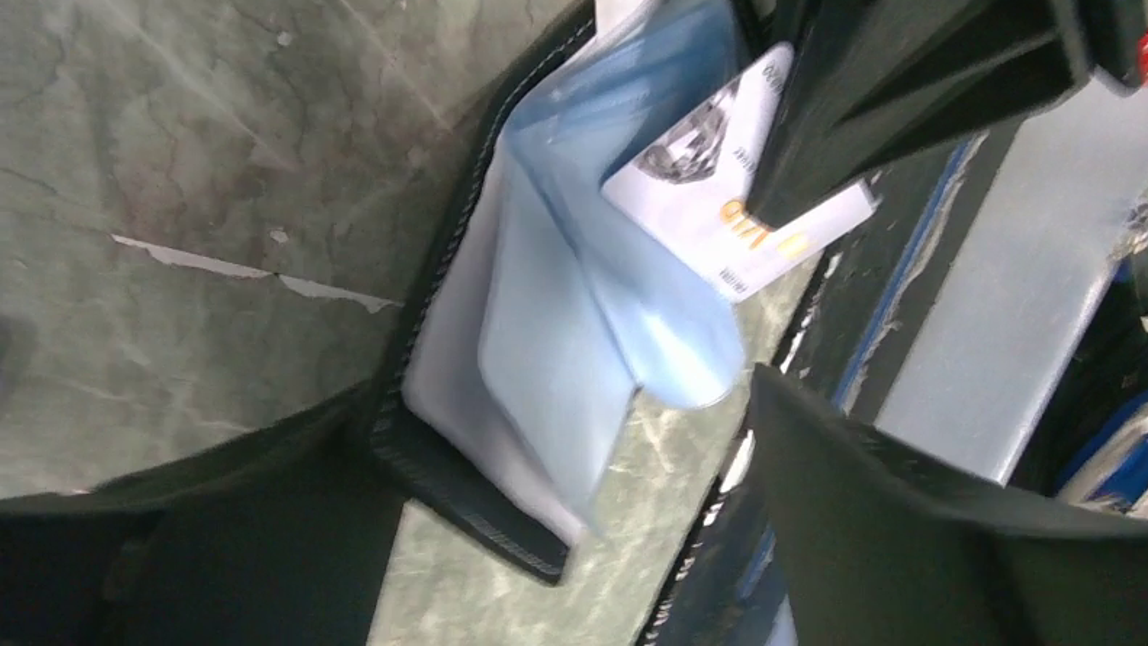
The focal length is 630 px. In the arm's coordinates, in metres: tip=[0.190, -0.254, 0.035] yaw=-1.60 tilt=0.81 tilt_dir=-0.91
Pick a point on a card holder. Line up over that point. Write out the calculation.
Card holder: pixel (412, 453)
Going straight down, the gripper lands at: (567, 361)
Gap right in the picture ≈ -0.044 m
Gap up in the picture ≈ -0.001 m
Picture right, in the arm's axes = (cos(yaw), sin(yaw)) = (cos(-1.60), sin(-1.60)) = (-0.029, -1.000)
Picture up, in the arm's axes = (-sin(yaw), cos(yaw)) = (1.000, -0.029)
Move = gap right × picture right + gap up × picture up = -0.044 × (-0.029, -1.000) + (-0.001) × (1.000, -0.029) = (0.000, 0.044) m
New position = tip + move = (0.190, -0.254) + (0.000, 0.044) = (0.190, -0.210) m
Distance to move = √(0.000² + 0.044²) = 0.044 m
Lined up already (within 0.02 m)? 0.044 ≥ 0.02, so no
